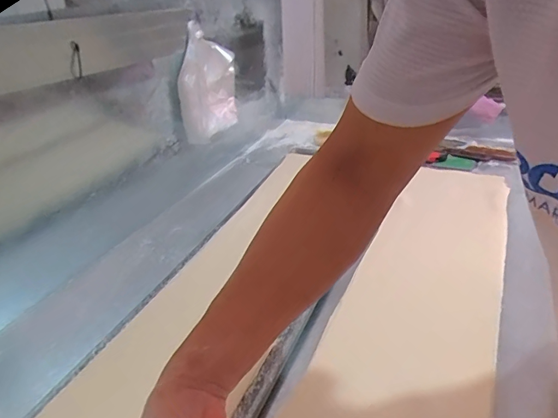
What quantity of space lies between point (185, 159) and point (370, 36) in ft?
6.084

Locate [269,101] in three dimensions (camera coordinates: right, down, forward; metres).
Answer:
(-0.033, -0.389, 1.520)

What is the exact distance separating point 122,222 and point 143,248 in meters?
0.074

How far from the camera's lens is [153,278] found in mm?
804

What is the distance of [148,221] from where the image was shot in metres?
1.018

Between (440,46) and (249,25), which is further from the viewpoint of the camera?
(249,25)

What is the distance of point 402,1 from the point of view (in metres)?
0.299

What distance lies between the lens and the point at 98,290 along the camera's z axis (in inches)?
31.68

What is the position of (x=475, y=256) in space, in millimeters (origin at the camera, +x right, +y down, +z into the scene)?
(359, 86, 768)

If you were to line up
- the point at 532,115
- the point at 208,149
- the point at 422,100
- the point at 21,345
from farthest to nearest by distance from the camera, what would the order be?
1. the point at 208,149
2. the point at 21,345
3. the point at 422,100
4. the point at 532,115

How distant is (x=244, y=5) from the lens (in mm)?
1223

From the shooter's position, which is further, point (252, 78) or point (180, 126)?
point (252, 78)

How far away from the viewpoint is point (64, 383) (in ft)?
1.866

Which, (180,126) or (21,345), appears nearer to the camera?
(21,345)

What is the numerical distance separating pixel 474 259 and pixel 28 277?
0.968 m

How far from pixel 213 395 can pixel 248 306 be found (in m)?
0.084

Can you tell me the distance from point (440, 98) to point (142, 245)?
0.780 metres

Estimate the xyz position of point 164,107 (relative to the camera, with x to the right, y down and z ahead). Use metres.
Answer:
(-0.269, -0.237, 0.986)

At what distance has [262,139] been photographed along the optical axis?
4.853 feet

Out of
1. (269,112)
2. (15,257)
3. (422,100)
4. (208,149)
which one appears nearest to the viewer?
(422,100)

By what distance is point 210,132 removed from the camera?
3.468 feet

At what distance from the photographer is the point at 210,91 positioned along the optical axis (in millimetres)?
1076

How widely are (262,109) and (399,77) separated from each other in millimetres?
1211
